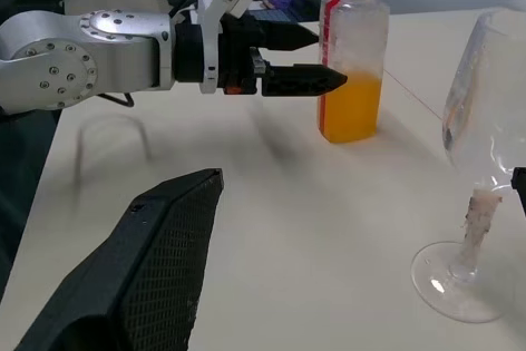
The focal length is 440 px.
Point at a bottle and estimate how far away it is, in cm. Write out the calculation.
Location: (356, 40)
Opposite edges: (321, 53), (384, 56)
Span in pixels = sqrt((384 - 321)**2 + (56 - 53)**2) = 63 px
True span ~ 6.0 cm
Depth = focal length * true span / span in pixels = 440 * 6.0 / 63 = 41.9 cm
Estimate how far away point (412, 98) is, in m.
0.517
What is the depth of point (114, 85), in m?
0.332
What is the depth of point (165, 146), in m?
0.403
